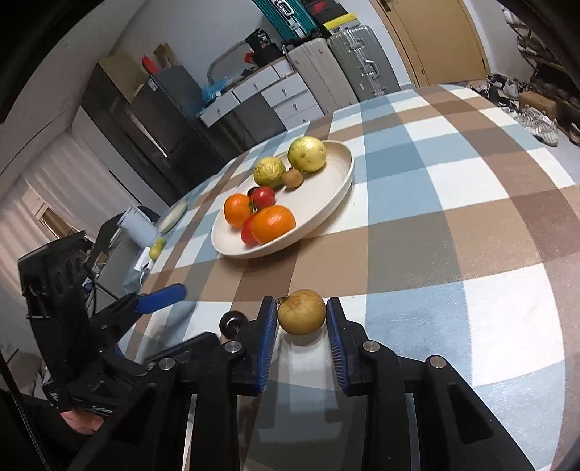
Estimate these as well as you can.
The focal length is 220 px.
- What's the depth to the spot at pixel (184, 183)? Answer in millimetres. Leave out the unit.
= 2313
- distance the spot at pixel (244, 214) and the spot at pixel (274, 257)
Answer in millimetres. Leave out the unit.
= 82
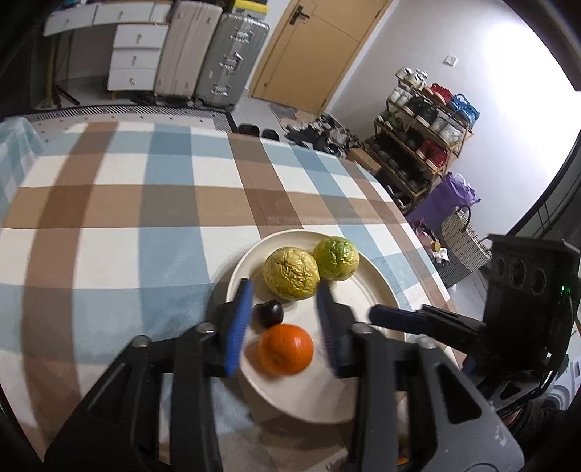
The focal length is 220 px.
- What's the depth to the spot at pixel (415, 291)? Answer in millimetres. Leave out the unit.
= 308
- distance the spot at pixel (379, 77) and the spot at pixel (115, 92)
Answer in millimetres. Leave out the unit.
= 2299
